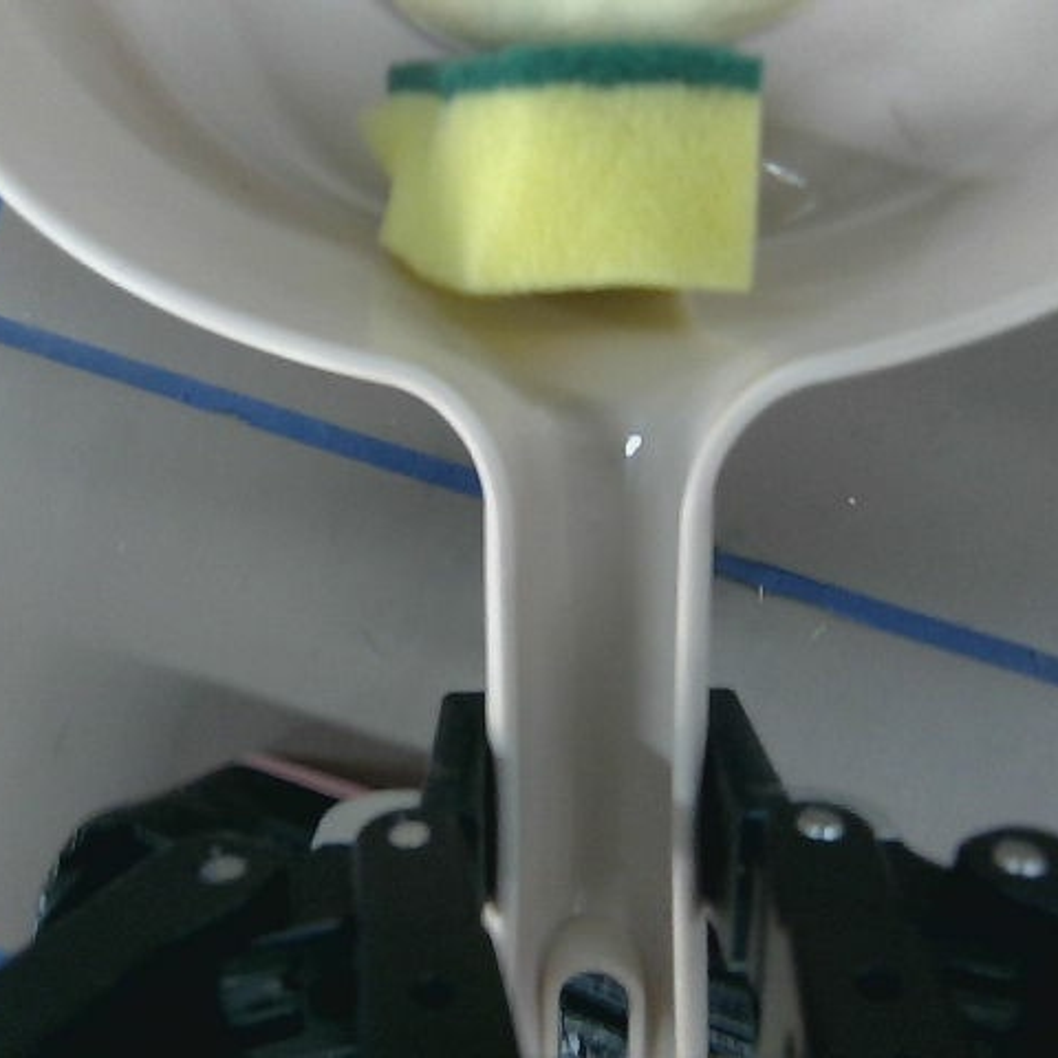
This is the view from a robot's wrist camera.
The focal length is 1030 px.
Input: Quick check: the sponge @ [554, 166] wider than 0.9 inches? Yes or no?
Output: Yes
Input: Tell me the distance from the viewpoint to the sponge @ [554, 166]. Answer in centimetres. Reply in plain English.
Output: The camera sees the sponge @ [554, 166] at a depth of 16.6 centimetres.
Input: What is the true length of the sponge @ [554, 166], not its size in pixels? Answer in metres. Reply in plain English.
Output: The longest visible dimension of the sponge @ [554, 166] is 0.064 metres.
